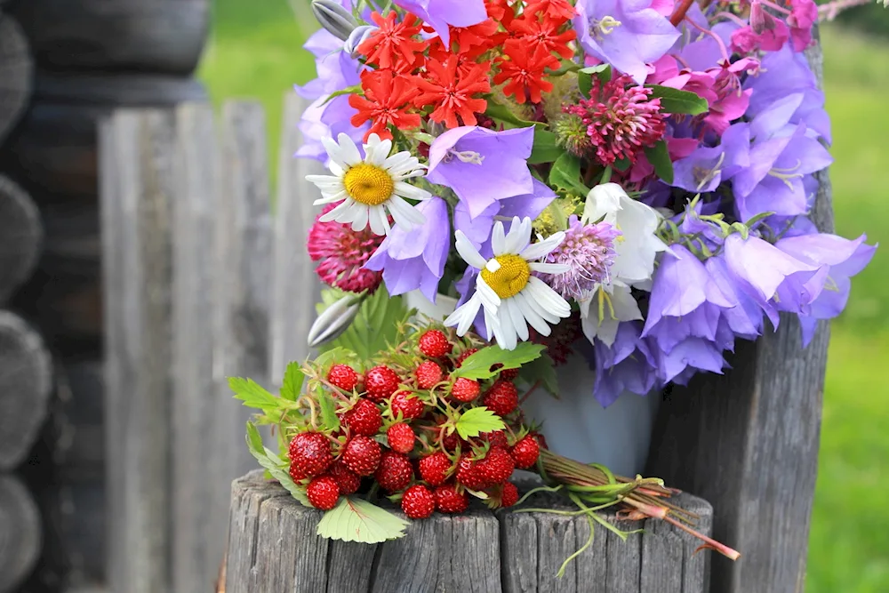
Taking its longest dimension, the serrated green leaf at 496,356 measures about 34 mm.
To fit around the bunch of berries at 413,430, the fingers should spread 85 mm.
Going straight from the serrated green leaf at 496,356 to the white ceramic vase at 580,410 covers 74 mm.
